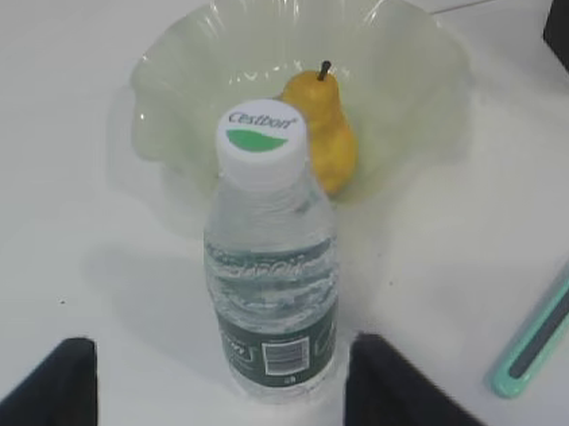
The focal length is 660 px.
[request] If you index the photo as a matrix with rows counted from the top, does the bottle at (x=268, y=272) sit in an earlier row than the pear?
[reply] no
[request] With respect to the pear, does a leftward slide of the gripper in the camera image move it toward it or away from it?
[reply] away from it
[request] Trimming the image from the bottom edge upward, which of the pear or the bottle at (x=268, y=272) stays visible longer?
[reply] the pear
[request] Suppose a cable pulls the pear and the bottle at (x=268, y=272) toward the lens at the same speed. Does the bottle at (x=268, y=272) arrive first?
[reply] yes
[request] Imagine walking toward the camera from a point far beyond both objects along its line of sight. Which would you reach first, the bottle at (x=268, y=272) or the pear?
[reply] the pear
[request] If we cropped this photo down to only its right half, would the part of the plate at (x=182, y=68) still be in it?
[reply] no
